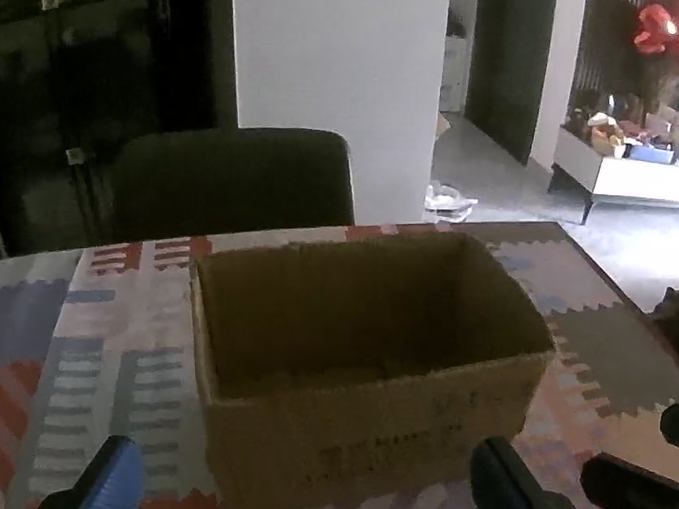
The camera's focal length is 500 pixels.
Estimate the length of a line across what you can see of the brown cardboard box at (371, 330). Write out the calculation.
Actual size ~ 20.0 cm
Edge pixels: (362, 240), (389, 491)
Size in the image = sqrt((389 - 362)**2 + (491 - 240)**2) = 252 px
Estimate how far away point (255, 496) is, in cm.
34.3
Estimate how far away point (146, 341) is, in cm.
52.2
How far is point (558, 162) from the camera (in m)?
2.330
